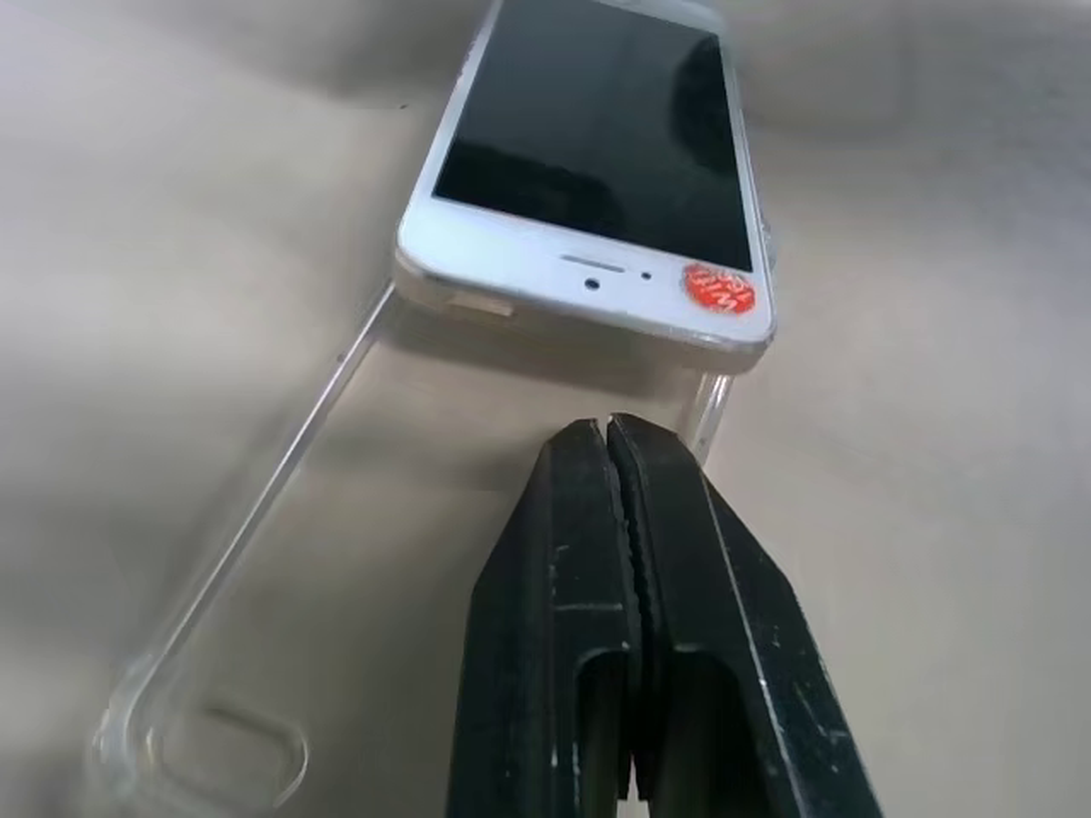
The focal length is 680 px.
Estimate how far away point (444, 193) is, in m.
0.097
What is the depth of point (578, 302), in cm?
9.1
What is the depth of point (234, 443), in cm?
9.9
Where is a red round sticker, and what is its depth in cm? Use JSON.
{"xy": [721, 290], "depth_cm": 9.6}
